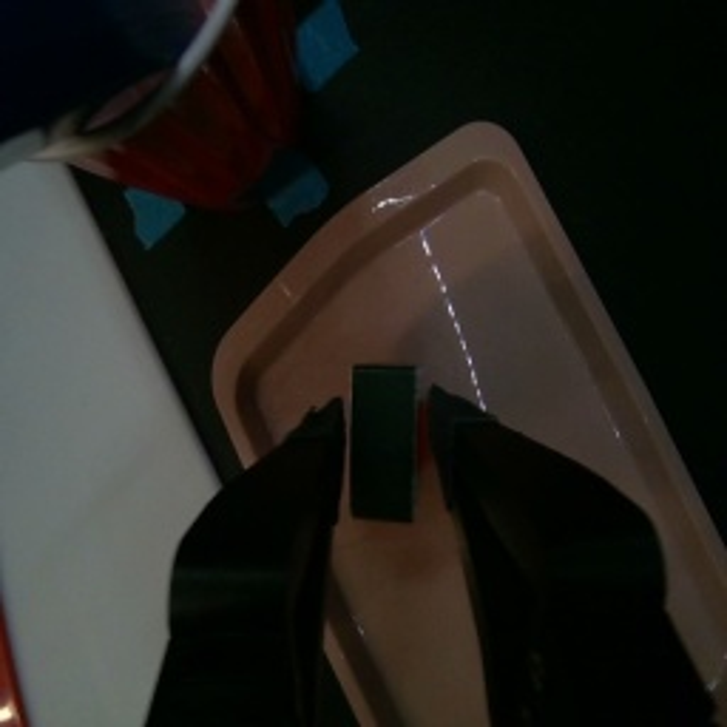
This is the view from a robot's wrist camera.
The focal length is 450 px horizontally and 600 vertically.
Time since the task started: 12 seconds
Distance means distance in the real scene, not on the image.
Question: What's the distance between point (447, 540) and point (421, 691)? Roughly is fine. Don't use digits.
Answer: forty-seven millimetres

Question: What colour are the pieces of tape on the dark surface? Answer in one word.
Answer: Blue

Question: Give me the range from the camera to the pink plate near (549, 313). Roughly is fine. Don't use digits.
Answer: one hundred eighty-one millimetres

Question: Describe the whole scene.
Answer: A gripper with two dark fingers is over a pinkish tray on a black surface, with a small dark green block between its fingertips. A red container with a pale rim is at the top left, near some pieces of blue tape. A white object with a straight edge lies along the left side, and the lighting is dim.

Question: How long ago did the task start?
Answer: 12 seconds ago

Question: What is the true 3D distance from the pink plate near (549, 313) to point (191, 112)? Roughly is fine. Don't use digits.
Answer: one hundred forty-two millimetres

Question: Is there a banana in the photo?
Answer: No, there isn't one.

